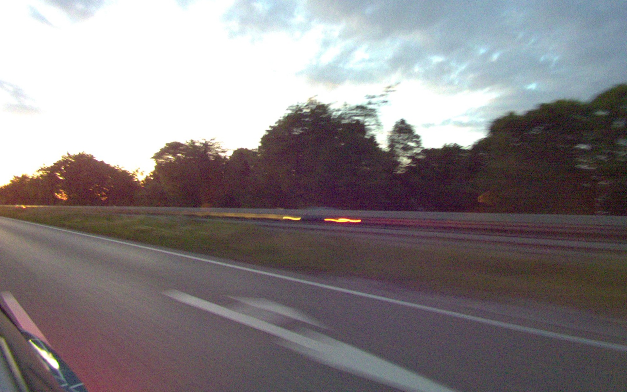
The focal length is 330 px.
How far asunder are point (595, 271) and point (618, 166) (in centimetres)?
2629

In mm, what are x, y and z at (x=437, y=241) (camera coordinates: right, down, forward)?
(3126, 1111, 7916)

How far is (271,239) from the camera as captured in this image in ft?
33.0

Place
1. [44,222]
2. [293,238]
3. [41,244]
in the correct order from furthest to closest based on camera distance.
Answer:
[44,222] > [41,244] > [293,238]

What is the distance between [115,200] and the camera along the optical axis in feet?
182

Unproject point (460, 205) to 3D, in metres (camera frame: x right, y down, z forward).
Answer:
(14.93, 1.04, 32.11)

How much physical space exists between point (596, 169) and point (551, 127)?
233 inches

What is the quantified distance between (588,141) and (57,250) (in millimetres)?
38054

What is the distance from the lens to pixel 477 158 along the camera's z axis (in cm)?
3228

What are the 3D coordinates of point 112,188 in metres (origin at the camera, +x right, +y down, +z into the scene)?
(-32.40, -1.00, 53.91)

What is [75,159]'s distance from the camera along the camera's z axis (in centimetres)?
6730

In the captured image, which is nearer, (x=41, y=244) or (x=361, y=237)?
(x=361, y=237)

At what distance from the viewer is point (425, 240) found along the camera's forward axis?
819 centimetres

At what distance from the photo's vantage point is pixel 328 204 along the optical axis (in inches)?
1052

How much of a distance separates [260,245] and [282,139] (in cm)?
1668

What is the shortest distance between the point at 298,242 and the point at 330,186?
17.5 meters

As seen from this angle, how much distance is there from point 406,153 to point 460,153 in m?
9.70

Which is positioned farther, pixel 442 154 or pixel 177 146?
pixel 177 146

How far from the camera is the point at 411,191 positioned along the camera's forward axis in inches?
1339

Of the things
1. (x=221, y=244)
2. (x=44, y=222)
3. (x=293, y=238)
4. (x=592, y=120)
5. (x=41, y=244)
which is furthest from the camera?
(x=592, y=120)

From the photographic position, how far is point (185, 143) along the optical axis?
3840 cm

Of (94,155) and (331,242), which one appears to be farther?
(94,155)

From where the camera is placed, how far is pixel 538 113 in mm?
30877
